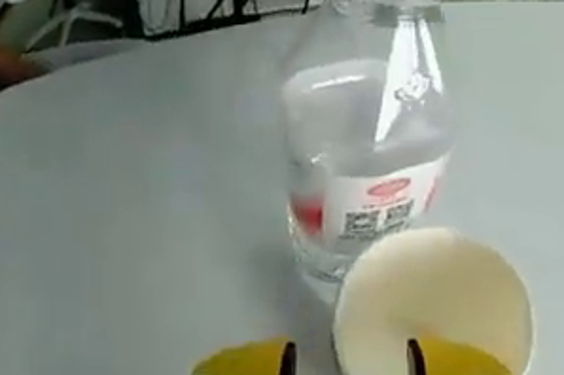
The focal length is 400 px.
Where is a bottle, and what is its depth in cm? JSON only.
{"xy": [366, 107], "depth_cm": 10.4}
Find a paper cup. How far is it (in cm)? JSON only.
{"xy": [428, 279], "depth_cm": 12.8}
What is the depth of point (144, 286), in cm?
19.0
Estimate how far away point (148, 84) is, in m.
0.299
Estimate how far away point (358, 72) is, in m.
0.101
